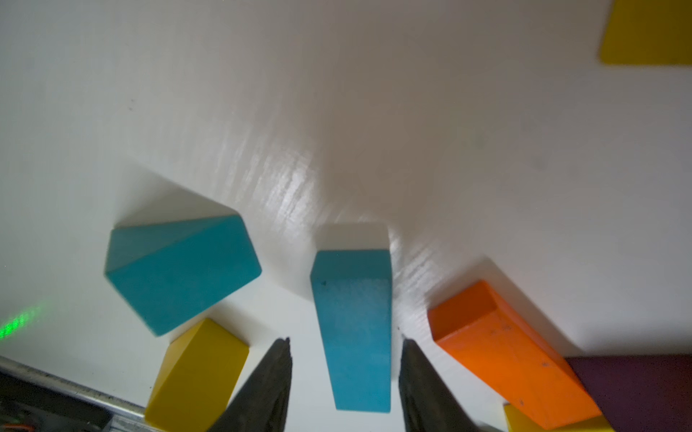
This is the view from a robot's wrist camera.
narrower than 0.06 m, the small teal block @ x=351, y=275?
Yes.
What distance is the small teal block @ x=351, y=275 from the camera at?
Around 8.3 cm.
